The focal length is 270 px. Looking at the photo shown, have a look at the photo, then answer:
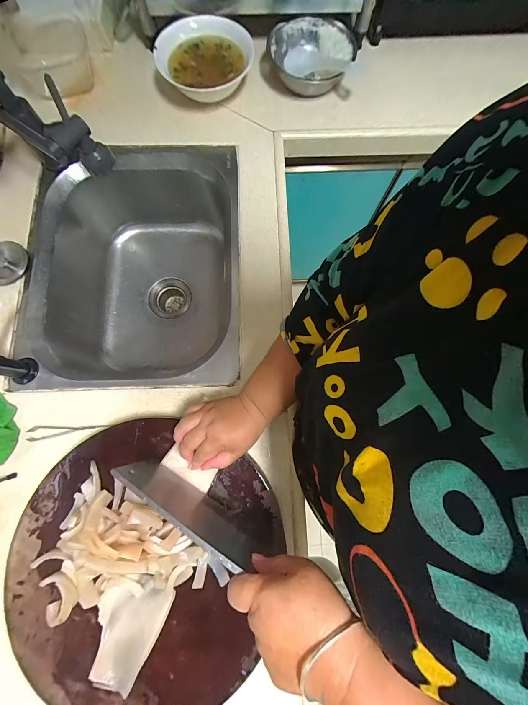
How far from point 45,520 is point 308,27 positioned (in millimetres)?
1058

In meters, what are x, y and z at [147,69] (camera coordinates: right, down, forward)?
(-0.296, -0.717, 0.692)

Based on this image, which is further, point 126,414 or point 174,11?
point 174,11

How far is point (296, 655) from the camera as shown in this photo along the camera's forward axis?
20.5 centimetres

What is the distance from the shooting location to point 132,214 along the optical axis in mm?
709

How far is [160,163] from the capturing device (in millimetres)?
583

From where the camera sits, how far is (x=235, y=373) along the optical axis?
1.556 feet

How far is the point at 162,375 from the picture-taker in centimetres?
66.4

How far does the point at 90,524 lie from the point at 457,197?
503 mm

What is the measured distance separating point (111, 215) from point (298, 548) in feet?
2.69

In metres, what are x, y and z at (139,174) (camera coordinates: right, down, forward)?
(-0.276, -0.395, 0.610)

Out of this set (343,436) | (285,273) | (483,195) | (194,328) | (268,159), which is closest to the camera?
(483,195)

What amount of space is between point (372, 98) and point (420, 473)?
935 mm

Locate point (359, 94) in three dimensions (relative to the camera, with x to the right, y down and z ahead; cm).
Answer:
(23.0, -62.3, 65.8)

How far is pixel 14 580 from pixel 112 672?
176mm

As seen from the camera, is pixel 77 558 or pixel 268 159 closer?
pixel 77 558

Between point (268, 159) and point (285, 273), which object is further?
point (268, 159)

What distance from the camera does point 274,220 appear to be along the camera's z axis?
0.54 metres

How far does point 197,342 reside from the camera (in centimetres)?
69.0

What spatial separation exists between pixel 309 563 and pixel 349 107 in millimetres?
913

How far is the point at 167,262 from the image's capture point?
0.76 meters

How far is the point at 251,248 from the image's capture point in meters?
0.52

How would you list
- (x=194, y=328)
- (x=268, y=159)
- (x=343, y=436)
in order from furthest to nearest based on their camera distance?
(x=194, y=328) > (x=268, y=159) > (x=343, y=436)
